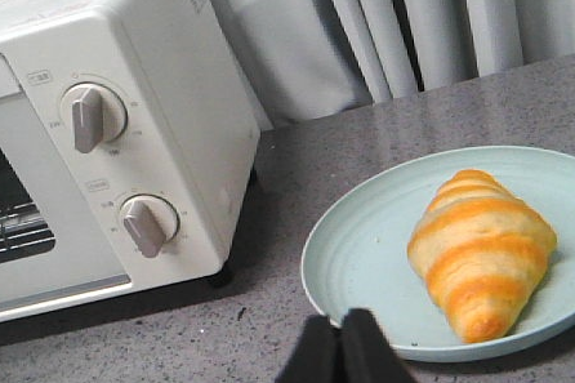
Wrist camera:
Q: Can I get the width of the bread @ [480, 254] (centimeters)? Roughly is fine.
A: 8
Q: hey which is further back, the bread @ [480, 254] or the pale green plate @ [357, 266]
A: pale green plate
